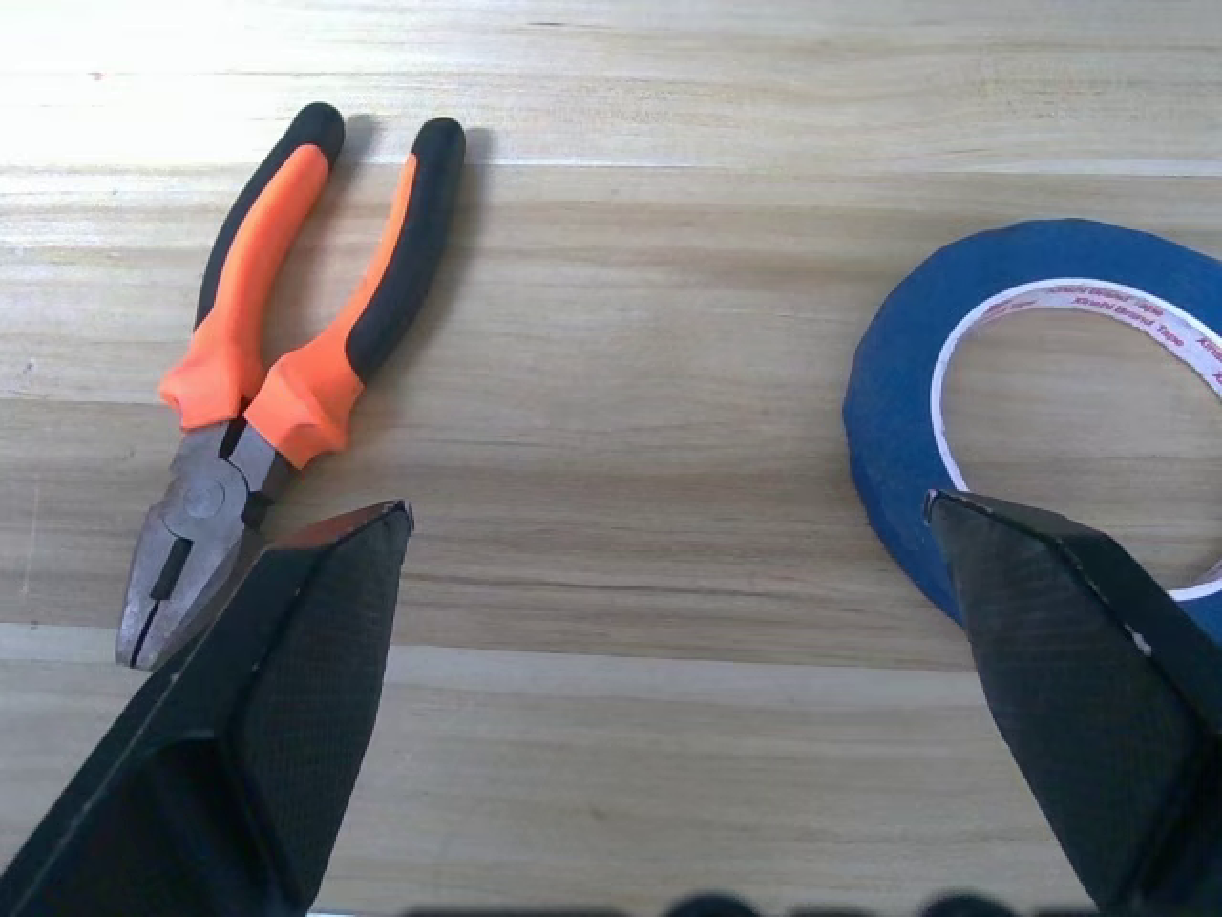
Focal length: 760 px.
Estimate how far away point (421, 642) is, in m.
0.161
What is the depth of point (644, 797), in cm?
15.2
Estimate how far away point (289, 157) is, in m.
0.192
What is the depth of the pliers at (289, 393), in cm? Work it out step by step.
Actual size: about 3.8 cm
Edges: (187, 352), (346, 416)
Size in the image = sqrt((346 - 187)^2 + (416 - 352)^2) = 171 px
Depth = focal length * actual size / size in the image = 760 * 3.8 / 171 = 16.9 cm
